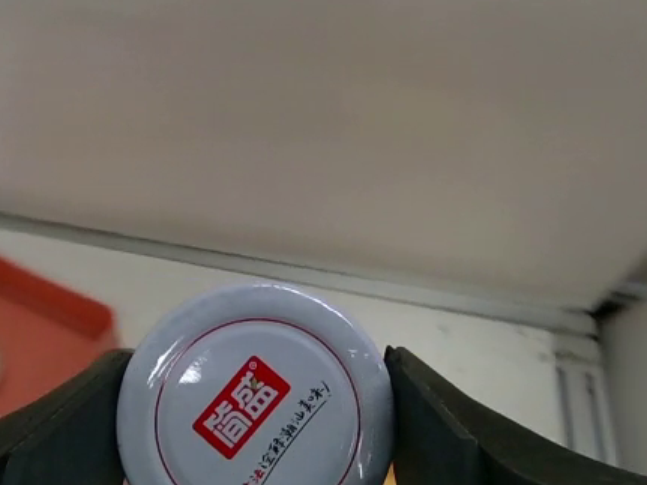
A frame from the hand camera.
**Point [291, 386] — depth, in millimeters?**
124 mm.

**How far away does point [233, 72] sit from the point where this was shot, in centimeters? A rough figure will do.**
45 cm.

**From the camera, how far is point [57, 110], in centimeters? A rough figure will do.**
49 cm.

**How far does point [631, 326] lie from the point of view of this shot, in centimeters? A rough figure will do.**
63 cm.

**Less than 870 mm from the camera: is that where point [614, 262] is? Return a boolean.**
True

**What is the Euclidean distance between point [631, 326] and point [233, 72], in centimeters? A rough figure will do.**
48 cm.

